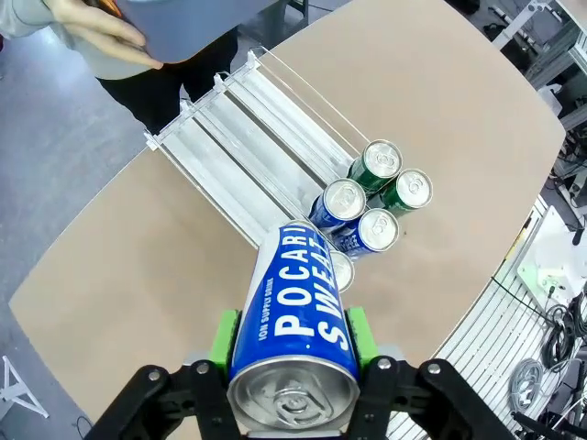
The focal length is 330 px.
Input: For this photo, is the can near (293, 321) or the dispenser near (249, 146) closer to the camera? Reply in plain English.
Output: Of the can near (293, 321) and the dispenser near (249, 146), the shallower in depth is the can.
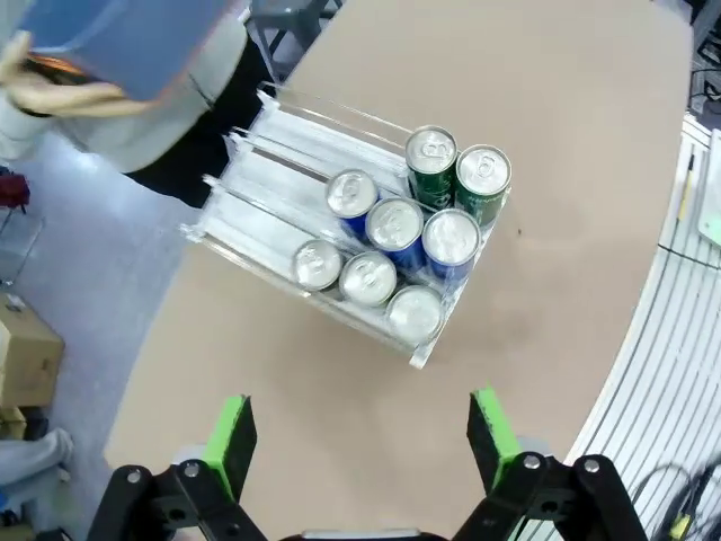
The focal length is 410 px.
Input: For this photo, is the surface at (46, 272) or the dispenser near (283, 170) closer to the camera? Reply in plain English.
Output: Of the surface at (46, 272) and the dispenser near (283, 170), the shallower in depth is the dispenser near (283, 170).
